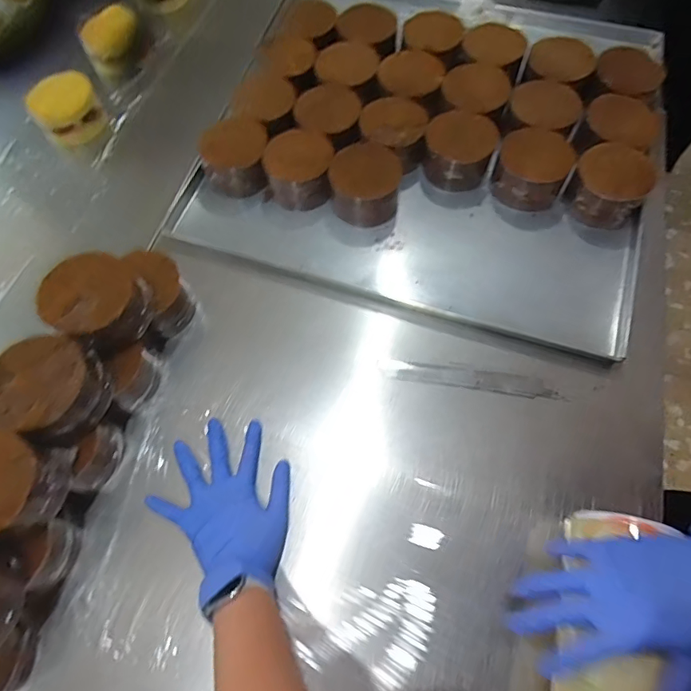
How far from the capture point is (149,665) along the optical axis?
0.457 m

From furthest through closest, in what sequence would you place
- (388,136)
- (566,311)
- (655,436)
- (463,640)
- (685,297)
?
(685,297) → (388,136) → (566,311) → (655,436) → (463,640)

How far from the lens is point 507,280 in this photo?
62.0 cm

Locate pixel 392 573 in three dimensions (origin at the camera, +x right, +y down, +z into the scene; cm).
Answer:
(4.7, 23.0, 47.9)

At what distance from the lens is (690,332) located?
4.413 ft

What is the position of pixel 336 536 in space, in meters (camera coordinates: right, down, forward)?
(-0.010, 0.199, 0.494)

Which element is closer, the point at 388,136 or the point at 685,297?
the point at 388,136

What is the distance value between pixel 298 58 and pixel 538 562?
2.435ft

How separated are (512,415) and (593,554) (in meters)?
0.175

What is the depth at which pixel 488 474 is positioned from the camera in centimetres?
52.5

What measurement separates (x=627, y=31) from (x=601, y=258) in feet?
1.436

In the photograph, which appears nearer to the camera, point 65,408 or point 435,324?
point 65,408

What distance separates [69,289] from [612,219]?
0.669m

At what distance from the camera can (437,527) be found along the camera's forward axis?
0.503 m

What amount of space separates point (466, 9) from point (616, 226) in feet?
1.532

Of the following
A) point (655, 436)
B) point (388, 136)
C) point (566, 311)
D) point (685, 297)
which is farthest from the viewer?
point (685, 297)

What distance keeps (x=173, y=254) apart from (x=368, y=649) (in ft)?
1.639

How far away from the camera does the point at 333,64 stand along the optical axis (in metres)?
0.706

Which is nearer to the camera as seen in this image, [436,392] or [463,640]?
[463,640]

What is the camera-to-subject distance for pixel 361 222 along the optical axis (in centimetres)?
65.3

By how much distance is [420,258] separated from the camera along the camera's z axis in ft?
2.080

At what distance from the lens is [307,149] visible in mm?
650

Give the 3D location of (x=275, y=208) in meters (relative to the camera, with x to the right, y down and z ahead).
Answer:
(-0.099, -0.194, 0.673)
